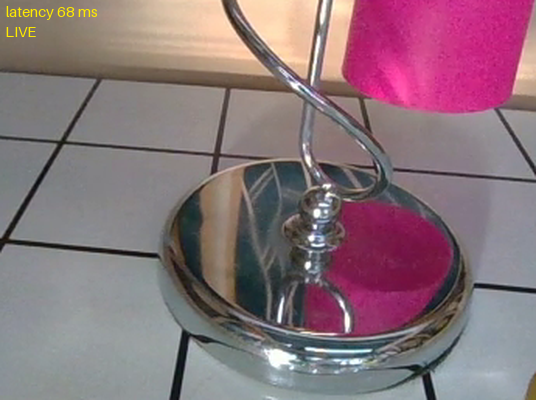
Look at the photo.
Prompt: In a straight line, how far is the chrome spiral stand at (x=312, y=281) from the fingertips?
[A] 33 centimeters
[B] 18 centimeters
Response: [B] 18 centimeters

